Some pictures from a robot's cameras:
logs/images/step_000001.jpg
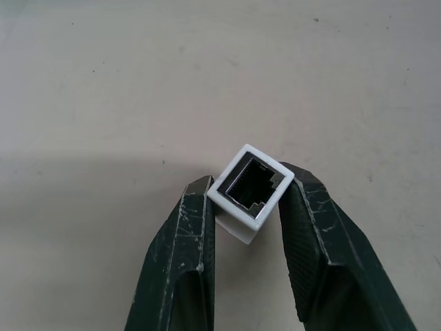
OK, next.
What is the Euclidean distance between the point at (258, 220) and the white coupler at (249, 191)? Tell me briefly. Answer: Around 1.5 cm.
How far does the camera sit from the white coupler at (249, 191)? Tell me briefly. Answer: Maybe 9.4 cm.
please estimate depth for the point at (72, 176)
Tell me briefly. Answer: 11.6 cm, roughly.
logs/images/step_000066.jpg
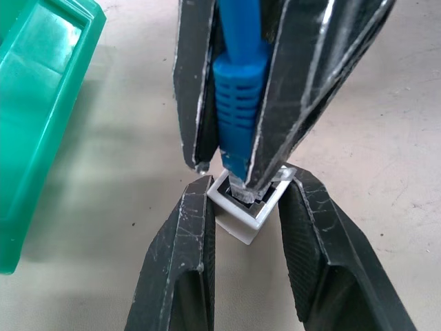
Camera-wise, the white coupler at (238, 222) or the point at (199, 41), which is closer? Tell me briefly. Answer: The point at (199, 41) is nearer the lens.
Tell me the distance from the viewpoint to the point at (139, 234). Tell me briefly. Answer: Maybe 10.6 cm.
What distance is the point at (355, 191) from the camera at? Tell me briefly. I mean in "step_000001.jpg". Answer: Estimated at 10.8 cm.
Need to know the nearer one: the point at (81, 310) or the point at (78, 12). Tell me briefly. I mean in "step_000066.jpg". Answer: I'd say the point at (81, 310).
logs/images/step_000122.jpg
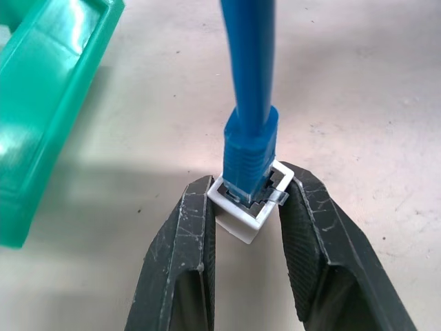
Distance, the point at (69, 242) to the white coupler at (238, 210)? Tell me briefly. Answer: Roughly 7.0 cm in a straight line.
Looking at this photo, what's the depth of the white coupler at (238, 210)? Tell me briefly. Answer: I'd say 7.9 cm.
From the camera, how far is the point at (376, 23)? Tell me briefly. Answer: The point at (376, 23) sits about 15.3 cm away.
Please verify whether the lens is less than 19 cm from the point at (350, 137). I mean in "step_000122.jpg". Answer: Yep
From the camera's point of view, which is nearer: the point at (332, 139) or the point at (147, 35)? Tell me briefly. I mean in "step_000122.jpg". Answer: The point at (332, 139), I think.
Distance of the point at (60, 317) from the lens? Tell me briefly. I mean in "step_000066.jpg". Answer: The camera is 9.6 cm from the point at (60, 317).
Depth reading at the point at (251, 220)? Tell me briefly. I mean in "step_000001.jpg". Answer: 8.1 cm from the camera.
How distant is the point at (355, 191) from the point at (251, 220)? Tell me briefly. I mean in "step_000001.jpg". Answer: About 5.3 cm, straight-line.
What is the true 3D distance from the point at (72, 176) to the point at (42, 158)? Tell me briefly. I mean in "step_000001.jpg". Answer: Just about 1.8 cm.
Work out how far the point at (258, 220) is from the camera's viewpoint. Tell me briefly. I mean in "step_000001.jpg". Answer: It's about 8.1 cm away.
